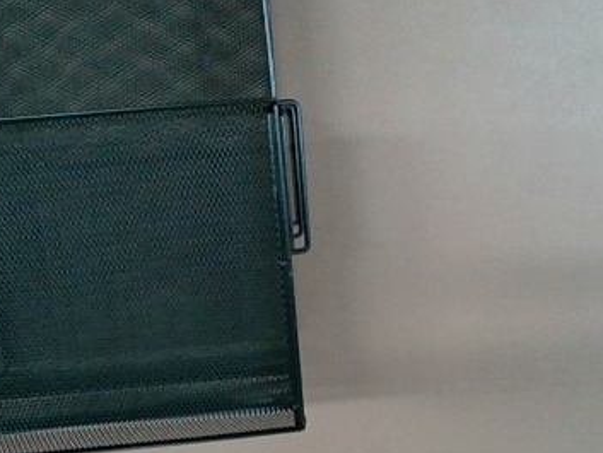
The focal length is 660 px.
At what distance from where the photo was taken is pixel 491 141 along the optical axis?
0.530 m

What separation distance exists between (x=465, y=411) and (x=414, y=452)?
0.057m

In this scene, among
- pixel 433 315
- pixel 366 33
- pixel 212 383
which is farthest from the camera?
pixel 433 315

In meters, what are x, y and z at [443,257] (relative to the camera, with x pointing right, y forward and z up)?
(0.116, 0.542, -0.026)

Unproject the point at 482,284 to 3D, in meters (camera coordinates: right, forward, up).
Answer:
(0.150, 0.546, -0.049)

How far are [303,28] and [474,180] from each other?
179mm

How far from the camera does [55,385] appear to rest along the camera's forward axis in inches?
20.01

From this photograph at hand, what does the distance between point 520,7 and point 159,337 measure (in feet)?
1.253

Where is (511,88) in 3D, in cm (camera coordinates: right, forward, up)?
(16.5, 52.5, 10.8)

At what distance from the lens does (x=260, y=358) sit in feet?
1.711

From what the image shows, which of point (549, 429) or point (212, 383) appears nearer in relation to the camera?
point (212, 383)

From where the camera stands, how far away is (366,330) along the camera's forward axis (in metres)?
0.548

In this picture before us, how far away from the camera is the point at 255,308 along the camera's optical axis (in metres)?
0.526

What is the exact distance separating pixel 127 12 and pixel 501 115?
0.298m

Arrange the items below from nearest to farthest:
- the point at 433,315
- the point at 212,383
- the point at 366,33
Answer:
the point at 212,383 → the point at 366,33 → the point at 433,315

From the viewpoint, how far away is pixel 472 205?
537mm

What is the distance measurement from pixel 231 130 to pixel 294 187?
55 millimetres

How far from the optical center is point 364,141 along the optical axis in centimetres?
52.6

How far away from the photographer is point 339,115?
1.715 feet

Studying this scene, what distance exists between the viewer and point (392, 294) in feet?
1.786

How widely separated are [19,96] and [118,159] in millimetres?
88

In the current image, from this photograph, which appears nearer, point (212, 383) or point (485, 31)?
point (212, 383)

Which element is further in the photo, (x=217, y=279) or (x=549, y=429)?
(x=549, y=429)
